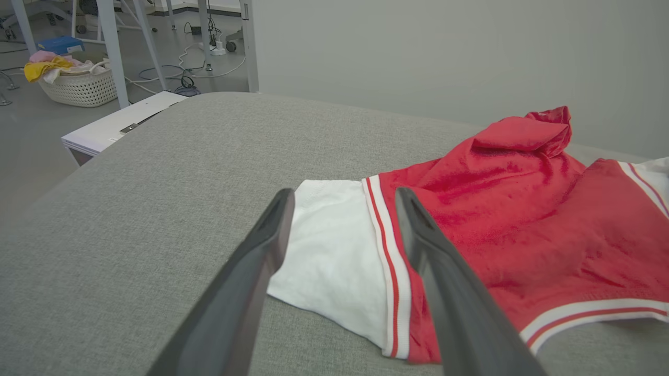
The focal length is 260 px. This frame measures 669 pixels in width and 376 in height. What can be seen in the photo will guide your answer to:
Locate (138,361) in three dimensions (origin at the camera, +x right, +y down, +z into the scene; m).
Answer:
(-0.120, 0.112, 0.149)

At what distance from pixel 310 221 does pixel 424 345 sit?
120 millimetres

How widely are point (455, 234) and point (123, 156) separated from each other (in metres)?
0.366

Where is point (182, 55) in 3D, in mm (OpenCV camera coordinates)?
(-998, -822, 1650)

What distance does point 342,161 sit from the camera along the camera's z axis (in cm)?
29.9

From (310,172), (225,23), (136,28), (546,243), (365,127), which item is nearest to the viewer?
(546,243)

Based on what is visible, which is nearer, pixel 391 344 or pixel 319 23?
pixel 391 344

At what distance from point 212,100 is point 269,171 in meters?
0.230

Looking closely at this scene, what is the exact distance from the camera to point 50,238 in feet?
0.661

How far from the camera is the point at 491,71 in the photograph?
58.0cm

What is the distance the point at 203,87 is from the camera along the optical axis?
1.293 metres

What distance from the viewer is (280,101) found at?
1.411 ft

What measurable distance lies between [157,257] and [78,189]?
14.2 cm

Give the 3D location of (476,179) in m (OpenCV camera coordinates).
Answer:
(0.151, 0.000, 0.269)

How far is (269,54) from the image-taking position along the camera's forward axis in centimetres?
64.5

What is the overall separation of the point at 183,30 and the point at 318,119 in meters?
2.376

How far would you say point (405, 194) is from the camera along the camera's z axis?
0.323ft

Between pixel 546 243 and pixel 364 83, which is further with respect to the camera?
pixel 364 83

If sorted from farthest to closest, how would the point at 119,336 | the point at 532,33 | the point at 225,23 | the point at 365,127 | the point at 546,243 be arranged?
the point at 225,23 > the point at 532,33 > the point at 365,127 > the point at 546,243 > the point at 119,336

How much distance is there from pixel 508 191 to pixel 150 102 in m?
0.945

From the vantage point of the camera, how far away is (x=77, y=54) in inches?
42.69

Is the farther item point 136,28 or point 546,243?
point 136,28

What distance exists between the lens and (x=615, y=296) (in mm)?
190
